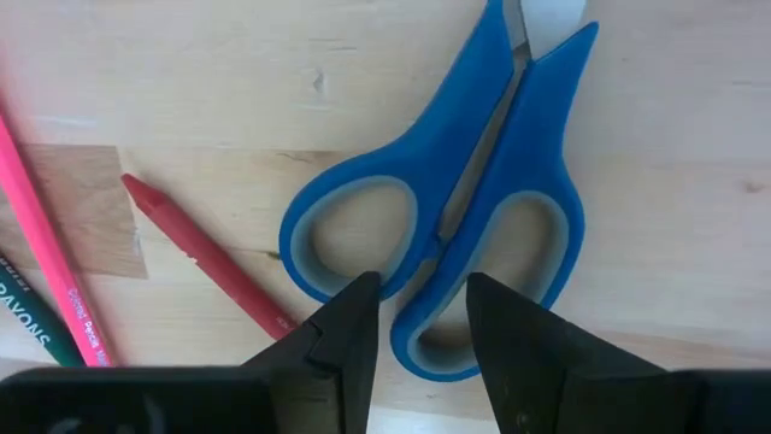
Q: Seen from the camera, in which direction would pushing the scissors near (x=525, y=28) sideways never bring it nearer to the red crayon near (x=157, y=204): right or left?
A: right
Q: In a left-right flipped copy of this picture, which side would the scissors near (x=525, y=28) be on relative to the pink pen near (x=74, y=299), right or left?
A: left
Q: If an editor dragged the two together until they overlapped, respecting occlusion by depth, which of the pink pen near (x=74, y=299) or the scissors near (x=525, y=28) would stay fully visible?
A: the scissors
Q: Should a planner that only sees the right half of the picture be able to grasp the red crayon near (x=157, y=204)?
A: no
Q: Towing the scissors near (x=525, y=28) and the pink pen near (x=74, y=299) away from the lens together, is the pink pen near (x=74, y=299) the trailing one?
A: no
